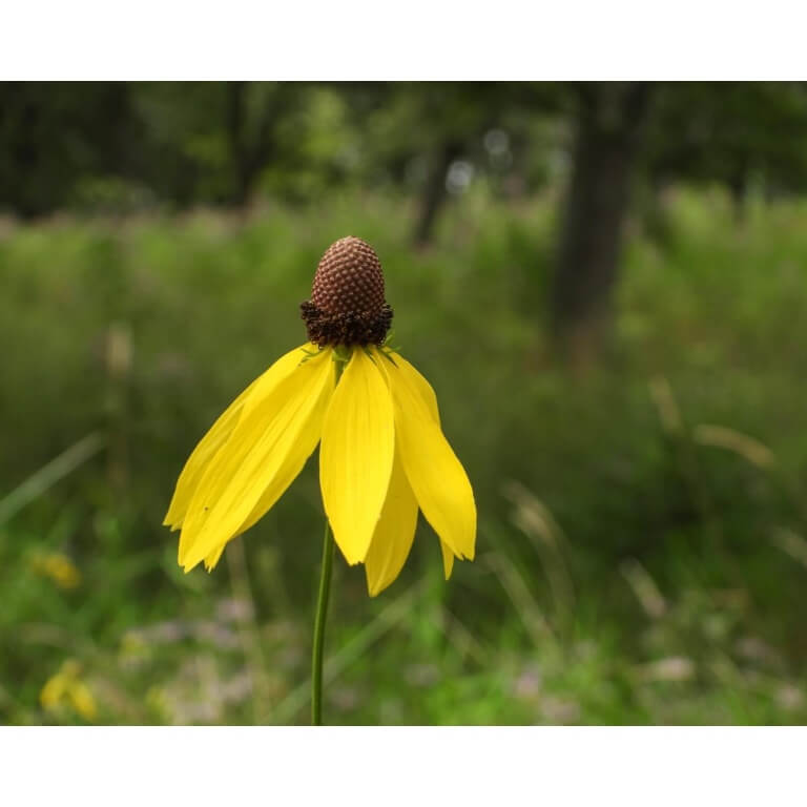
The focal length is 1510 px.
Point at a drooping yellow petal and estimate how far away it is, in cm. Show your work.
Location: (257, 456)
Edge pixels: (184, 565), (331, 351)
Span in the image = √((331 - 184)² + (565 - 351)²) = 260 px
Physical span ≈ 4.7 cm
Distance = focal length · physical span / span in the image = 1510 · 4.7 / 260 = 27.3 cm
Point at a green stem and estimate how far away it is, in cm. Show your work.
Location: (321, 608)
Edge pixels: (314, 725), (349, 353)
Span in the image = √((349 - 314)² + (725 - 353)²) = 374 px
Physical span ≈ 6.1 cm
Distance = focal length · physical span / span in the image = 1510 · 6.1 / 374 = 24.6 cm
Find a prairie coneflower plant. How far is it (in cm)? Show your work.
Location: (354, 443)
Edge pixels: (312, 721), (371, 250)
Span in the image = √((371 - 312)² + (721 - 250)²) = 475 px
Physical span ≈ 8.6 cm
Distance = focal length · physical span / span in the image = 1510 · 8.6 / 475 = 27.3 cm
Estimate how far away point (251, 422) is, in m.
0.28
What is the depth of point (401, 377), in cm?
28.0
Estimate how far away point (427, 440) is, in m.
0.27
